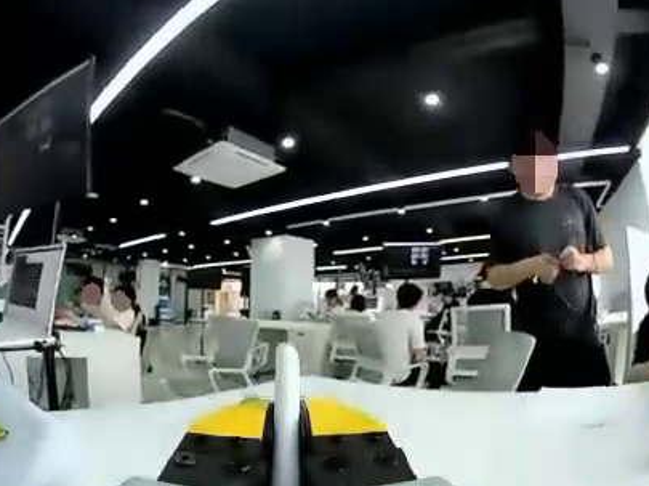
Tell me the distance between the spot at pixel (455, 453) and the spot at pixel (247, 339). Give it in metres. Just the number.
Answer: 2.10
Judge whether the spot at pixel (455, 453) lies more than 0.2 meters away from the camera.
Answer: yes
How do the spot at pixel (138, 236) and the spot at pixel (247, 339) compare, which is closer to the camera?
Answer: spot at pixel (247, 339)
